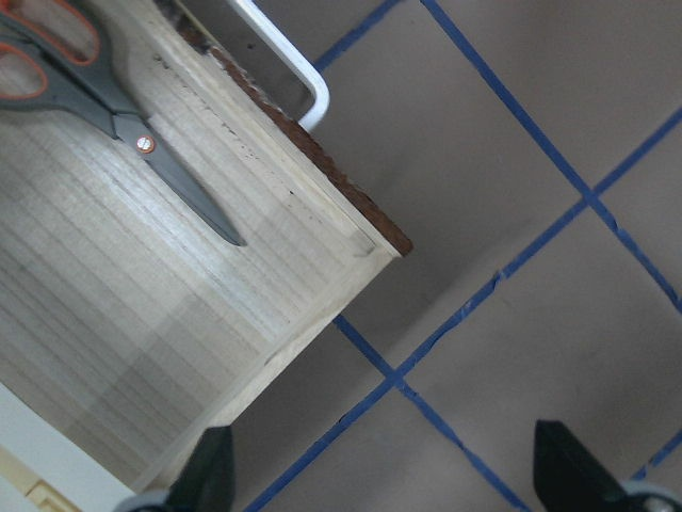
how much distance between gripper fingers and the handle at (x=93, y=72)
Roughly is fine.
26 cm.
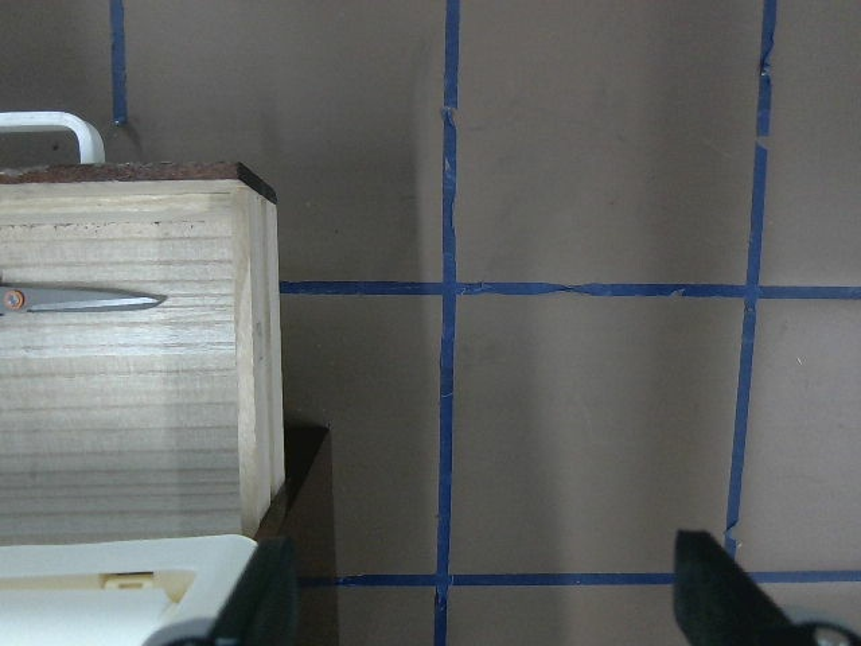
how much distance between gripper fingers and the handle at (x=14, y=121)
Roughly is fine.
33 cm.
